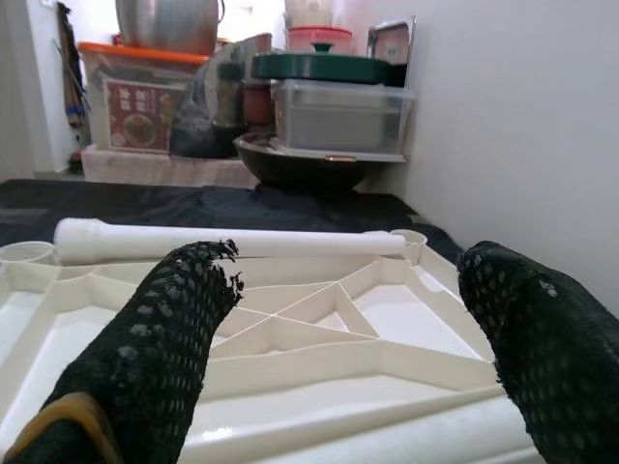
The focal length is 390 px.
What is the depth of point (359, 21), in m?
1.059
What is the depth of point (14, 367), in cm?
28.3
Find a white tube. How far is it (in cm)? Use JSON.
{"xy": [84, 241], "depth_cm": 40.7}
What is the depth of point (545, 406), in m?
0.070
